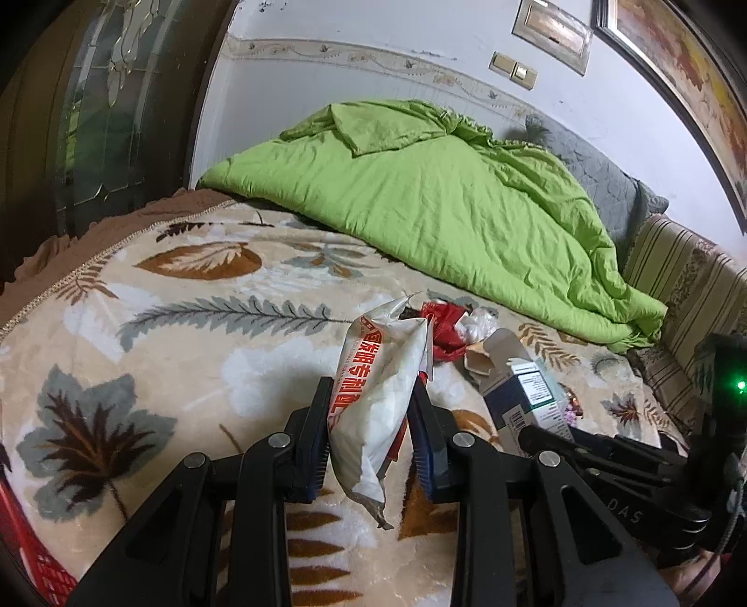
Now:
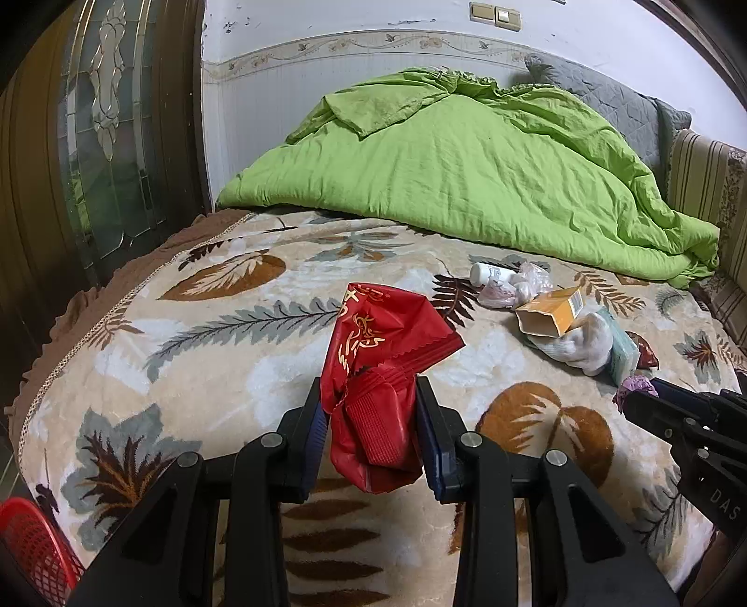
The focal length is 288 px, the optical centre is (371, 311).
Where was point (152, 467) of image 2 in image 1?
[124, 438]
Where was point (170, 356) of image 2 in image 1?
[144, 328]
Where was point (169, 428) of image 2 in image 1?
[143, 401]
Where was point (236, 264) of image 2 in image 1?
[216, 250]
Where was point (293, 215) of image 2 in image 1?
[271, 213]
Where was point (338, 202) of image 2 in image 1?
[318, 212]
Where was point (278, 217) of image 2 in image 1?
[257, 211]
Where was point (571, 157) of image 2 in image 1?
[541, 218]
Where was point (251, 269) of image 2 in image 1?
[230, 259]
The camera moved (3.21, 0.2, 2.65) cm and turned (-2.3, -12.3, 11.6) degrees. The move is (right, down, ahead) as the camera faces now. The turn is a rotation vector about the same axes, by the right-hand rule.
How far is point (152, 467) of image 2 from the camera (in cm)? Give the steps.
Same point in image 1: (124, 438)
Lens distortion: too large to triangulate
Depth by eye ≈ 12.6 cm
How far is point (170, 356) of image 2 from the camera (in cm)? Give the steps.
Same point in image 1: (144, 328)
Lens distortion: too large to triangulate
Depth by eye ≈ 21.2 cm
